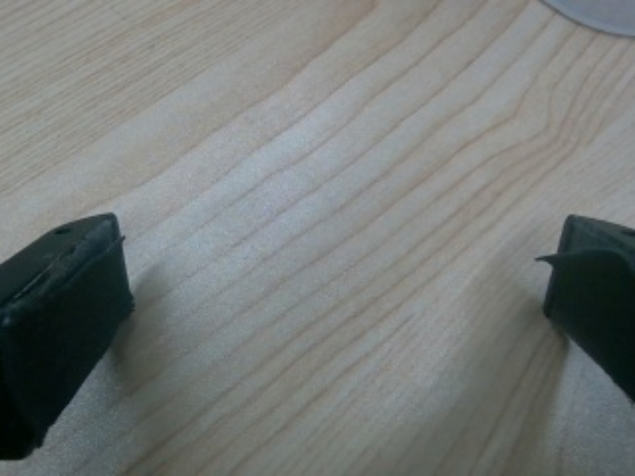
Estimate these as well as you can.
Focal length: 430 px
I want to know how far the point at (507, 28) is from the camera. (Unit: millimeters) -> about 130 millimeters
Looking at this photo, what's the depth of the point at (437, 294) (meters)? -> about 0.098 meters
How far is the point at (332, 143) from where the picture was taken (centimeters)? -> about 11.2 centimeters
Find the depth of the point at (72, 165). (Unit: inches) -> about 4.2 inches
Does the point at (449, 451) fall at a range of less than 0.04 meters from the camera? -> nope
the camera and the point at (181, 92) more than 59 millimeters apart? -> yep
